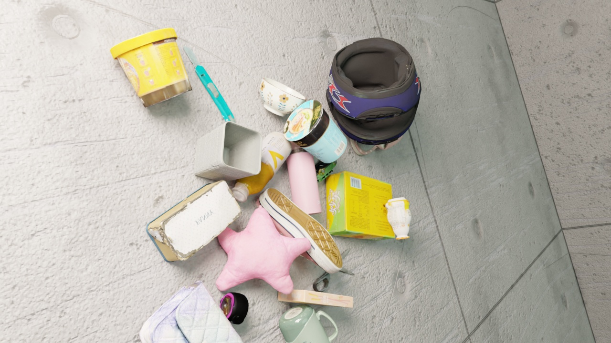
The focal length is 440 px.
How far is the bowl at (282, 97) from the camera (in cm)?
102.5
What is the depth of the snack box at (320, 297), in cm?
97.1
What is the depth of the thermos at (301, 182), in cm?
104.7
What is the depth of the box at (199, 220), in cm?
82.2
